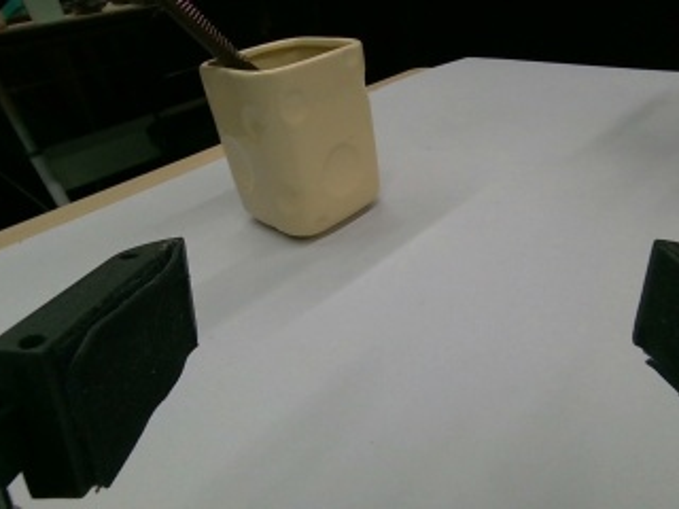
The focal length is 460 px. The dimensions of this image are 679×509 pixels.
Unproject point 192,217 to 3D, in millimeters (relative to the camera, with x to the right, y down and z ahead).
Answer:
(-113, -29, 369)

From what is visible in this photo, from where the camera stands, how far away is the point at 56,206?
5.424ft

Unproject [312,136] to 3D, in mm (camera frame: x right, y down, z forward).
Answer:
(-15, -69, 273)

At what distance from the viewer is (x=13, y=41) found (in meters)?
0.935

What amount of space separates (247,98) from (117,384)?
0.218 m

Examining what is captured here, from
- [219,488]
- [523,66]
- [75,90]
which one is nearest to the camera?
[219,488]

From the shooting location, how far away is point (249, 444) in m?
0.189

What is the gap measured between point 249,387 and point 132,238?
0.194 metres

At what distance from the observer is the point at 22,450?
0.217 ft

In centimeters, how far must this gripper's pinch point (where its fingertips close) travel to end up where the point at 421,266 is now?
16.2

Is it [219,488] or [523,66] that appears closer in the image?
[219,488]

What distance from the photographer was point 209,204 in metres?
0.384

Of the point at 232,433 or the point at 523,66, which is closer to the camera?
the point at 232,433

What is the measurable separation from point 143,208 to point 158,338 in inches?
13.50

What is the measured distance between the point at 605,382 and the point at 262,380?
150mm

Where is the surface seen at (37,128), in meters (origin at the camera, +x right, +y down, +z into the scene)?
(-0.887, -0.373, 1.438)

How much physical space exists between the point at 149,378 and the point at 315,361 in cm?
14.3

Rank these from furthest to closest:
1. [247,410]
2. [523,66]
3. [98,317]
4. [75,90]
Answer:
[75,90]
[523,66]
[247,410]
[98,317]

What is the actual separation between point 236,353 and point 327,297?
5.6cm

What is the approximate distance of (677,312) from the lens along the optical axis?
75 mm

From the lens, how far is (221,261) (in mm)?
307

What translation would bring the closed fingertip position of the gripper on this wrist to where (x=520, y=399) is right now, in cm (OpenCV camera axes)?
(5.4, 5.8, 7.2)

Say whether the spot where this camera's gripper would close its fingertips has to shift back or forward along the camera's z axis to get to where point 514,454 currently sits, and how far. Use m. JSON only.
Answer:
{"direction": "forward", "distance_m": 0.054}

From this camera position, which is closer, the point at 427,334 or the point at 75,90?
the point at 427,334

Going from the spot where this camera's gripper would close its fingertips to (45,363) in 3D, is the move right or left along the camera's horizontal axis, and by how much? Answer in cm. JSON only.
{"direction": "left", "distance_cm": 5.8}

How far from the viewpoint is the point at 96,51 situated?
5.454 ft

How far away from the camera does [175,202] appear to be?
1.302 feet
